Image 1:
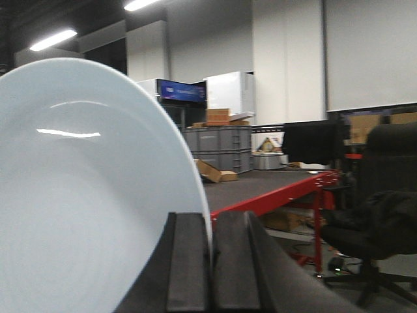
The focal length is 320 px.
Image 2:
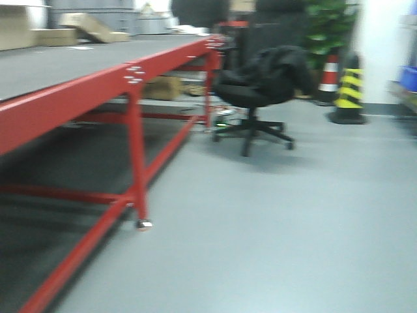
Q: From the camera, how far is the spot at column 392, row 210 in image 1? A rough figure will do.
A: Approx. 152 cm
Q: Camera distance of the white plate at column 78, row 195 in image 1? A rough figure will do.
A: Approx. 16 cm
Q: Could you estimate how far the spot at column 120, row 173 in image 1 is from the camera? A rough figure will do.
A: Approx. 15 cm
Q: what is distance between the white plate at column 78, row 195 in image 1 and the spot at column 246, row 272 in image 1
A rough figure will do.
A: Approx. 11 cm
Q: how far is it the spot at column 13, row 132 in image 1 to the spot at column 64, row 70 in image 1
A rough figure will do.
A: Approx. 5 cm
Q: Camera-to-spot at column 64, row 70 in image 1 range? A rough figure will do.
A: Approx. 16 cm
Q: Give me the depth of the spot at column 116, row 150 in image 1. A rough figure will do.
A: Approx. 16 cm
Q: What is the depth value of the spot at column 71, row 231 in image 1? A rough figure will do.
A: Approx. 16 cm
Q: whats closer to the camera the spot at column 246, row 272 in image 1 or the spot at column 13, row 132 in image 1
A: The spot at column 246, row 272 in image 1
